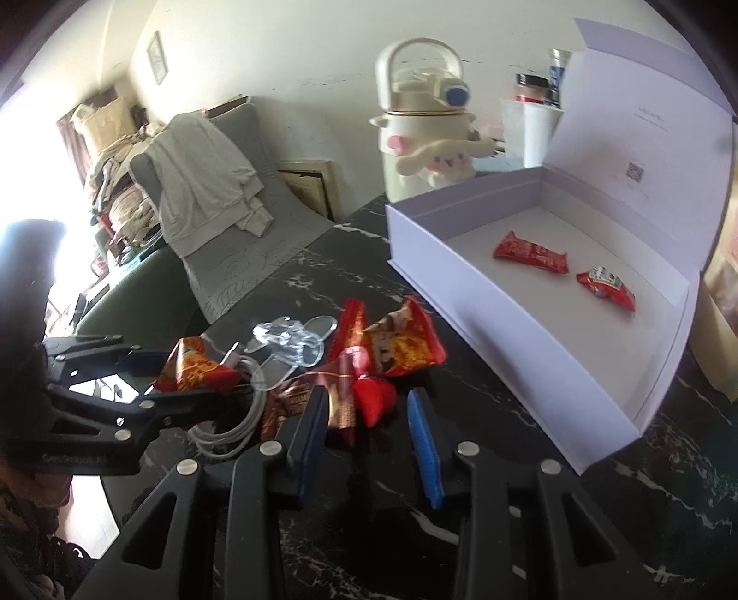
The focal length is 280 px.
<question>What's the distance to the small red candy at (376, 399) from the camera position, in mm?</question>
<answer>145 mm</answer>
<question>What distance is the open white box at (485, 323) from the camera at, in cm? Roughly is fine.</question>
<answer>16 cm</answer>
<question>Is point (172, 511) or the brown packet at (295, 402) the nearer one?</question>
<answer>point (172, 511)</answer>
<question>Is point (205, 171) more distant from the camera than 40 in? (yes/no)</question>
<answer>no</answer>
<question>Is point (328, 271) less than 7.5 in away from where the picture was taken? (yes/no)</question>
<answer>no</answer>
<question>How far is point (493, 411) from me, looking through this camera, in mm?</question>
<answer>151 mm</answer>
